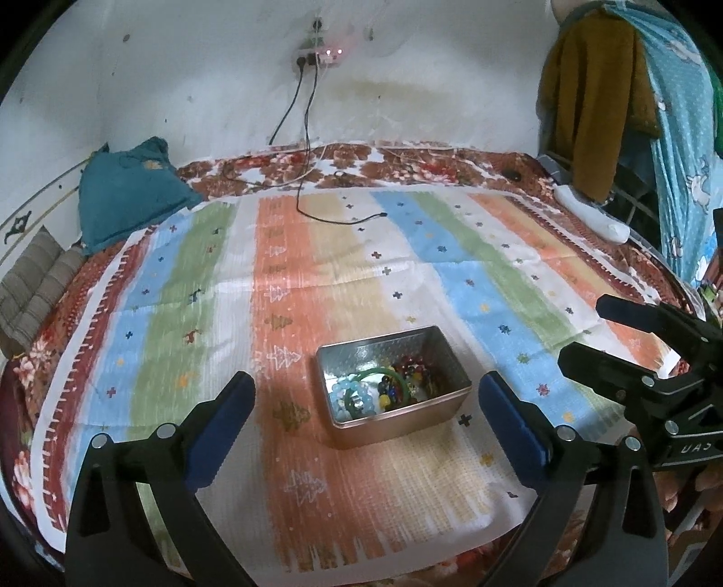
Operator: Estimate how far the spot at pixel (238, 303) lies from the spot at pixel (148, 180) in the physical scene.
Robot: Around 642 mm
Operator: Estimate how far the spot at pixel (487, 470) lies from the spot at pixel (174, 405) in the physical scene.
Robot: Around 362 mm
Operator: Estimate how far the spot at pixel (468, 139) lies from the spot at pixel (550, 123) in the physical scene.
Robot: Around 504 mm
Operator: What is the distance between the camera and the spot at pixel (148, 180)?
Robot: Around 606 mm
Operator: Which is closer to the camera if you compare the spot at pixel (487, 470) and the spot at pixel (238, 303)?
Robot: The spot at pixel (487, 470)
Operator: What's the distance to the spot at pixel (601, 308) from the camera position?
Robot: Around 155 mm
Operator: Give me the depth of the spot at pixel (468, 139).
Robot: Around 1071 mm
